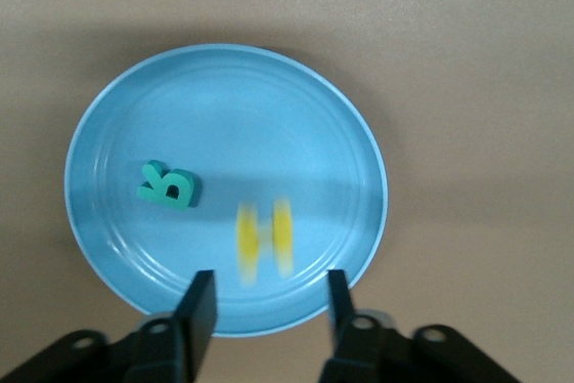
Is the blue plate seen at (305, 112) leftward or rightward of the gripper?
right
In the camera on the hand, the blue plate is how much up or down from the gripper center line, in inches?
up: 2.7
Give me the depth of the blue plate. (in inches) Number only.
9.5
